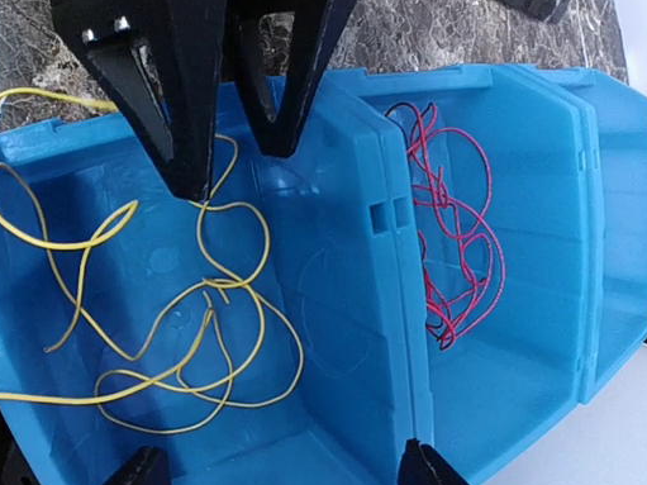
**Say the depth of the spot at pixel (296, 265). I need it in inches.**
About 8.8 inches from the camera.

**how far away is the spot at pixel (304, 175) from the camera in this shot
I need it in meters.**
It's 0.189 meters away.

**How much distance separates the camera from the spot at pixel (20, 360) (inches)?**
Roughly 4.5 inches from the viewpoint.

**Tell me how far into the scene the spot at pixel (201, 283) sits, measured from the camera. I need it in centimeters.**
Maybe 23.5 centimeters.

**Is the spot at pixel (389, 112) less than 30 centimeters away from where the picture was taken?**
Yes.

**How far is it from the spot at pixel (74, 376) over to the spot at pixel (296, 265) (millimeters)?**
I'd say 127 millimeters.

